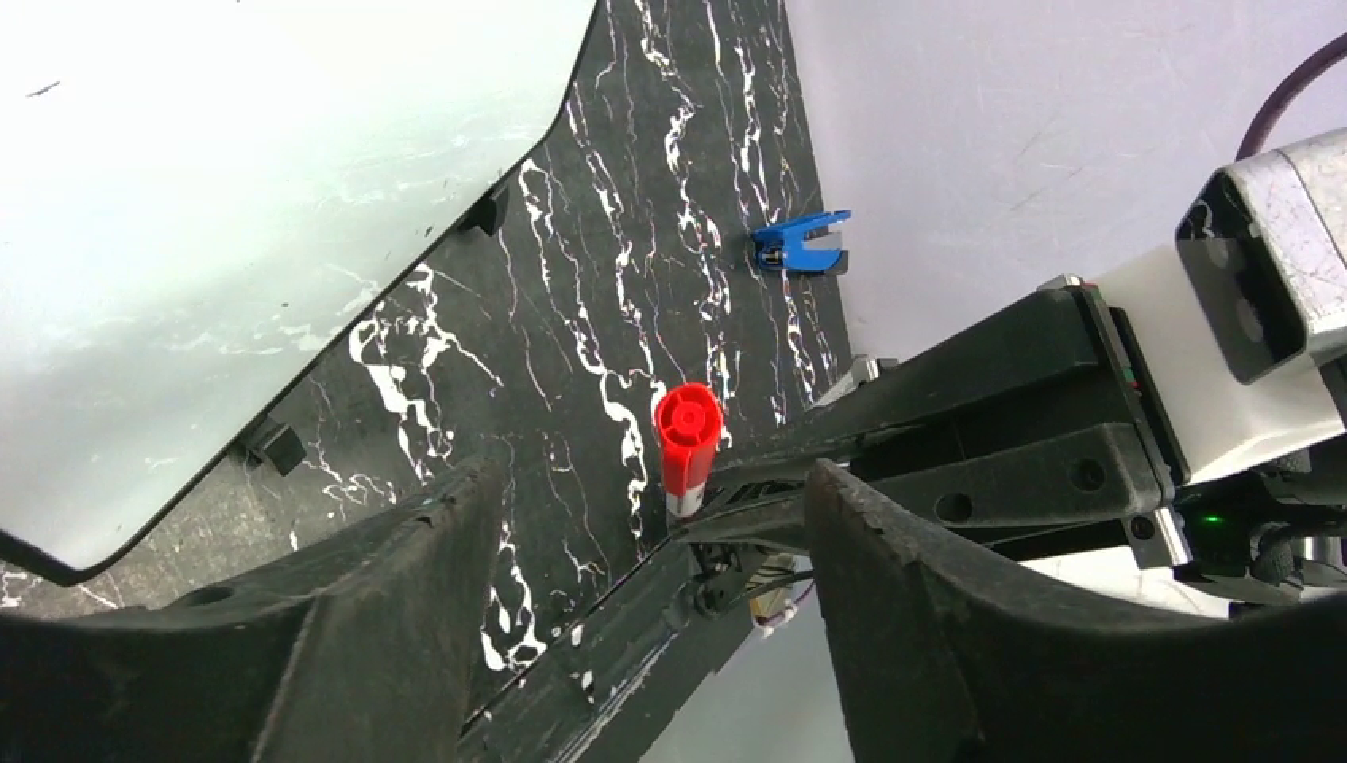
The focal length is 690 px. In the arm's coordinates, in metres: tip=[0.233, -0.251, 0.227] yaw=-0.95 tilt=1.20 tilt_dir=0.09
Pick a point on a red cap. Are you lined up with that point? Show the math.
Red cap: pixel (690, 420)
Spot straight below the gripper: (270, 451)
Gap right in the picture ≈ -0.014 m, ignoring height (the point only appears right of the landing spot because of the viewpoint)
Gap up in the picture ≈ 0.010 m
Picture right, in the arm's axes = (cos(yaw), sin(yaw)) = (cos(-0.95), sin(-0.95)) = (0.582, -0.813)
Picture up, in the arm's axes = (-sin(yaw), cos(yaw)) = (0.813, 0.582)
Move = gap right × picture right + gap up × picture up = -0.014 × (0.582, -0.813) + 0.010 × (0.813, 0.582) = (0.000, 0.017) m
Goal = tip + move = (0.233, -0.251) + (0.000, 0.017) = (0.233, -0.234) m
Distance to move = √(0.000² + 0.017²) = 0.017 m
Lined up (within 0.02 m)? 0.017 < 0.02, so yes
